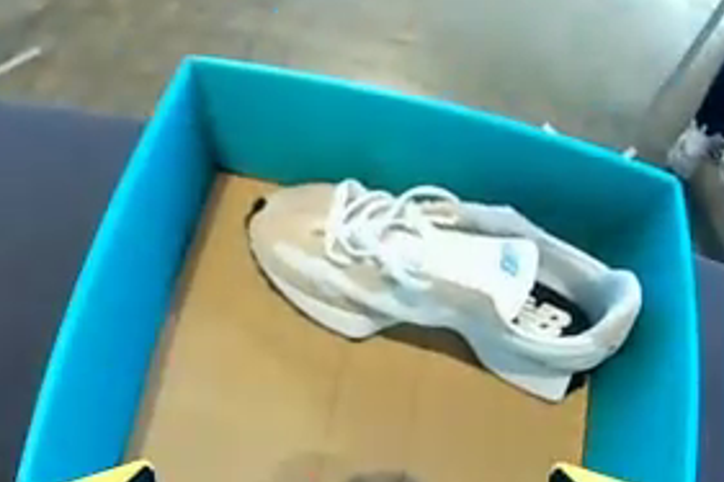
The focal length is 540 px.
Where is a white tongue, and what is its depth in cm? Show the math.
Location: (493, 266)
Opposite edges: (419, 270), (535, 281)
Size in pixels = sqrt((535 - 419)^2 + (281 - 270)^2) = 117 px
Physical size ≈ 7.6 cm
Distance = focal length * physical size / size in pixels = 540 * 7.6 / 117 = 35.1 cm
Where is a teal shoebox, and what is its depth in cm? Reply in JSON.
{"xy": [248, 119], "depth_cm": 39.3}
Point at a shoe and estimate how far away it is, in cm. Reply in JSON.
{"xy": [367, 261], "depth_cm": 35.6}
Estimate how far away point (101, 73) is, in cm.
148.8
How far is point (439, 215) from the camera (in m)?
0.37
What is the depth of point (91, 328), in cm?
28.3
